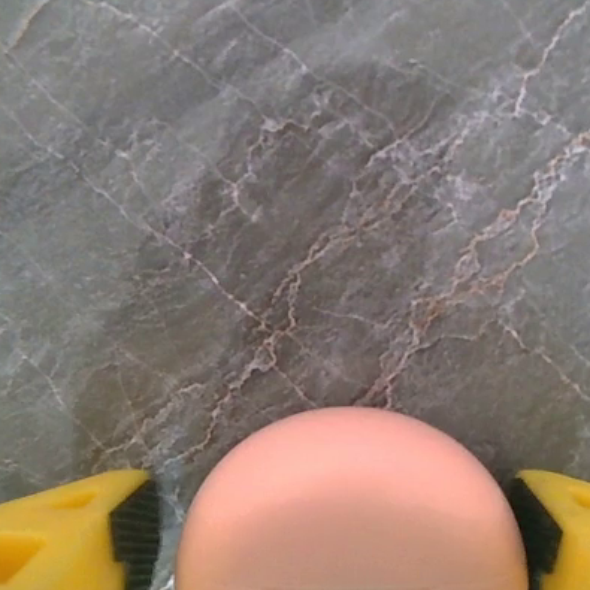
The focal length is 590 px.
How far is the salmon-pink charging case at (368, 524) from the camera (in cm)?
7.9
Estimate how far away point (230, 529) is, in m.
0.074
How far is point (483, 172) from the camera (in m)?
0.082
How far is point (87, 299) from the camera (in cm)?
8.7
